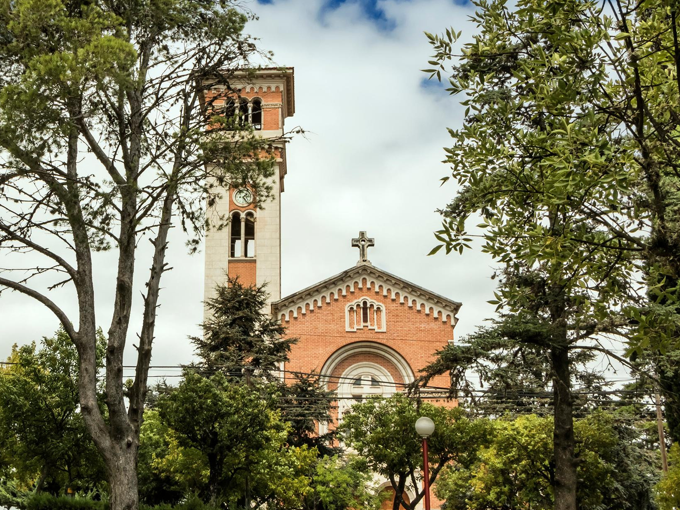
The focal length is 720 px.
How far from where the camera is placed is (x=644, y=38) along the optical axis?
6.49 meters

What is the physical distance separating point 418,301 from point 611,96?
2906 centimetres

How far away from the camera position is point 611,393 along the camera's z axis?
17.4 meters

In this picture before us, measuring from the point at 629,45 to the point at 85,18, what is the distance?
10726 millimetres

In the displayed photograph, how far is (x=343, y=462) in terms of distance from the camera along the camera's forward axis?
95.4ft

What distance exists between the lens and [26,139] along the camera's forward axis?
480 inches

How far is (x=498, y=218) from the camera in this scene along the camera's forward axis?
7338 mm

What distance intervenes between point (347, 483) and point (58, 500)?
29.8 feet

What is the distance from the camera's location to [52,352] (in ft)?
80.2

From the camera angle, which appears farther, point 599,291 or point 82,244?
point 82,244

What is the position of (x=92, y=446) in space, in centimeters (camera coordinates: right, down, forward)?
(-809, 627, 2355)

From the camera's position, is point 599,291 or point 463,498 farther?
point 463,498

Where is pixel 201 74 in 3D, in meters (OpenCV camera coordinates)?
(-2.99, -3.91, 15.66)

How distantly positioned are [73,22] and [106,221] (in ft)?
11.8

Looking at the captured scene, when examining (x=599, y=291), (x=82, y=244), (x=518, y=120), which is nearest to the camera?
(x=599, y=291)

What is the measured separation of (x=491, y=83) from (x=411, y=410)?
52.6 feet

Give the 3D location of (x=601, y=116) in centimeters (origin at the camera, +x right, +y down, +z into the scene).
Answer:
(272, -143, 739)

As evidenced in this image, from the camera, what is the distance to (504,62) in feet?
35.2

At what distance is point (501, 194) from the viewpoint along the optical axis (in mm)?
7644

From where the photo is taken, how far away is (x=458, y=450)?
23029 mm

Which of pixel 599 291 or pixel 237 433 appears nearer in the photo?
pixel 599 291

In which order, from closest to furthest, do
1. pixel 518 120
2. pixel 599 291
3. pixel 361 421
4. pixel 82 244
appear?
pixel 599 291, pixel 518 120, pixel 82 244, pixel 361 421

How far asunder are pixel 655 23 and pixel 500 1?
1.49 m
